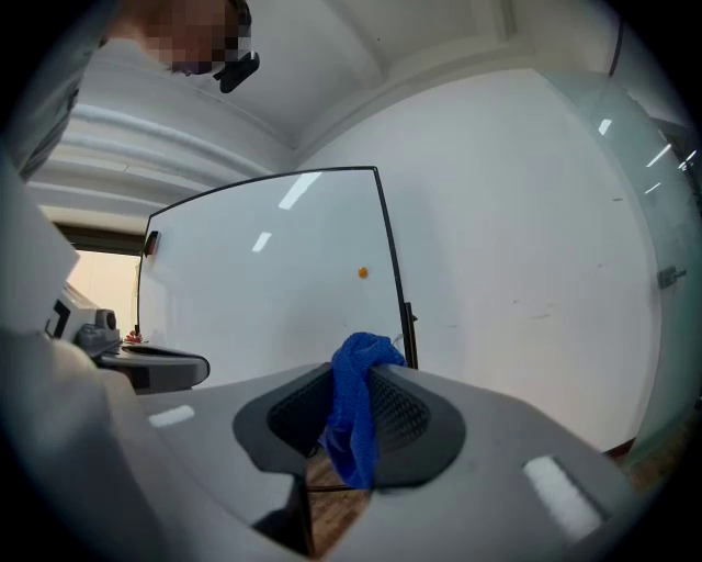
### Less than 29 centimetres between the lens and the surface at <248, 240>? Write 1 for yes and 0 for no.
0

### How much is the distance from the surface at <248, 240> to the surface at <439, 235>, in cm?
approx. 82.9 centimetres

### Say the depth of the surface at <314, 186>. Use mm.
approx. 610 millimetres

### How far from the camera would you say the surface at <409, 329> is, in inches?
approx. 21.2 inches

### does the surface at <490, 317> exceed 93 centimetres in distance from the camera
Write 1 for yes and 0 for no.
0

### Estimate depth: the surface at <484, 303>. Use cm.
approx. 60.7 centimetres

